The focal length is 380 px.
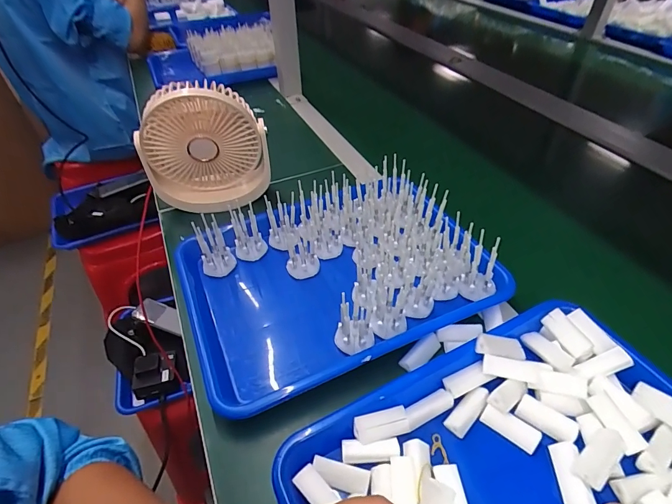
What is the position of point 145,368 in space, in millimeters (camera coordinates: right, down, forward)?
(-343, 211, 689)

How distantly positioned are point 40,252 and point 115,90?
0.725 meters

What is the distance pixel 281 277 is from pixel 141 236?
1.891 feet

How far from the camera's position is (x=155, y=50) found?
3.212 feet

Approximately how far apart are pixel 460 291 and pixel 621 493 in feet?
0.684

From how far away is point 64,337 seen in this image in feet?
4.355

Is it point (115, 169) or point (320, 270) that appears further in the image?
point (115, 169)

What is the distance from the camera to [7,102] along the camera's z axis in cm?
112.4

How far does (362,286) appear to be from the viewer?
0.415 meters

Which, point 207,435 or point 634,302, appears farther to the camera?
point 634,302

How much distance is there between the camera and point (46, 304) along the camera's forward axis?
132.1cm

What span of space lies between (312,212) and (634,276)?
135.9 centimetres

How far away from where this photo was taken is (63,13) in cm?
82.3

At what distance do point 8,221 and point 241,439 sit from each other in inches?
56.53

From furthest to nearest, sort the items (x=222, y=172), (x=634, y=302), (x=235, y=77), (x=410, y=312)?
(x=634, y=302) → (x=235, y=77) → (x=222, y=172) → (x=410, y=312)

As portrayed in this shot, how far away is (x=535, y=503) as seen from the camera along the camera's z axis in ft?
0.949

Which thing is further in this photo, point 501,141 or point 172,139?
point 501,141

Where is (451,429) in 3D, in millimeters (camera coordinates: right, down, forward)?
(98, 151, 324)

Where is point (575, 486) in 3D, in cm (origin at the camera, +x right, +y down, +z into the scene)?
(17.8, 17.5, 28.4)

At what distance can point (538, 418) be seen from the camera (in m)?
0.325

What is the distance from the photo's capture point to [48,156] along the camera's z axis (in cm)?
111.2

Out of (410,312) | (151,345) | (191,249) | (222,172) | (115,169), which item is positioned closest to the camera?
(410,312)

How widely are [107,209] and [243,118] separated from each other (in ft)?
2.026
